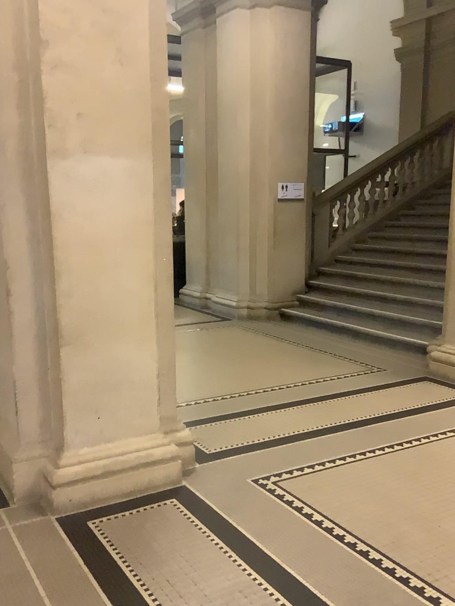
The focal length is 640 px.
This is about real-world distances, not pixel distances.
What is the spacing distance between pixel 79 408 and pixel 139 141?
1387mm

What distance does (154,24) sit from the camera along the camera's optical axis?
327 centimetres

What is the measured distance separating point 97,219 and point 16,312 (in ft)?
2.05

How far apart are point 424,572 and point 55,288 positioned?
210 cm

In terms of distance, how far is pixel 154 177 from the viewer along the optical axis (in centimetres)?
332

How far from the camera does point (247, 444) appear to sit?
4044 millimetres

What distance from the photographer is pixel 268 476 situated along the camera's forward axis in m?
3.55

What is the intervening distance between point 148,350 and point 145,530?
3.04ft

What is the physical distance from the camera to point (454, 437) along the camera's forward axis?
4107 millimetres

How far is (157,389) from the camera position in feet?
11.6

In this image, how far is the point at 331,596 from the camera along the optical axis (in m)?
2.44

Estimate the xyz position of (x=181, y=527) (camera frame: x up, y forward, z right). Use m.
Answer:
(-1.06, 2.99, -0.22)

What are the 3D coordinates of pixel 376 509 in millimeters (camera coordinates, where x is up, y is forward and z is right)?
(-1034, 3147, 745)

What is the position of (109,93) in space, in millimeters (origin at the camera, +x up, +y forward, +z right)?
(1015, 3142, -569)

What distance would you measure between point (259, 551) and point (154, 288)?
57.0 inches

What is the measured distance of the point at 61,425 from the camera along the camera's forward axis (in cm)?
322

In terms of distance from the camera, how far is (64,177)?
10.1 feet

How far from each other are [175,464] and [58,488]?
65 centimetres
